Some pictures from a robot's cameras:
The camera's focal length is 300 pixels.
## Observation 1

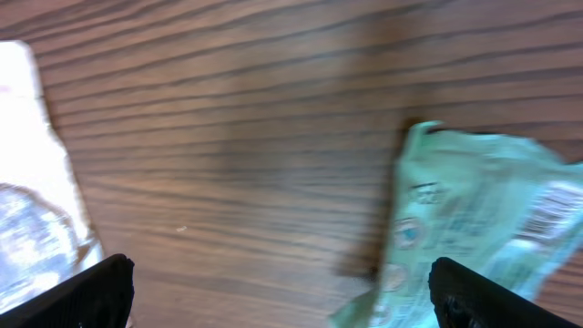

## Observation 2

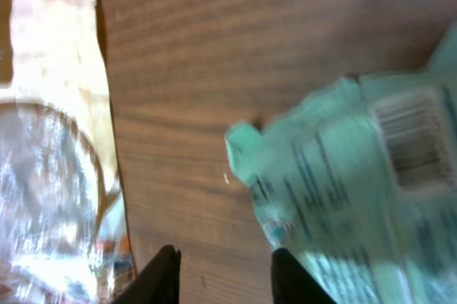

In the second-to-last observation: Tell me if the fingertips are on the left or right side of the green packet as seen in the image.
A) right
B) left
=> B
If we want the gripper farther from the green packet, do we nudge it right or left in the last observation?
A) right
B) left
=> B
